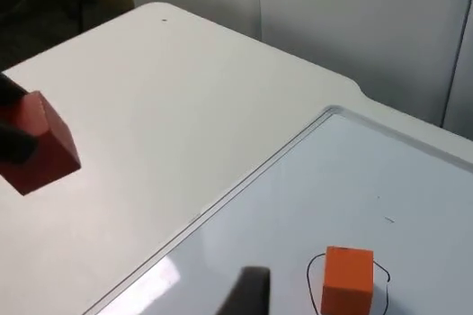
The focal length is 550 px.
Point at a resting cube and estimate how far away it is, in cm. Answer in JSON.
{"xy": [348, 270], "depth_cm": 54.0}
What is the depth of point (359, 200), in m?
0.687
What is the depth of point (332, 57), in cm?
96.2
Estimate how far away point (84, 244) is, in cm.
64.7
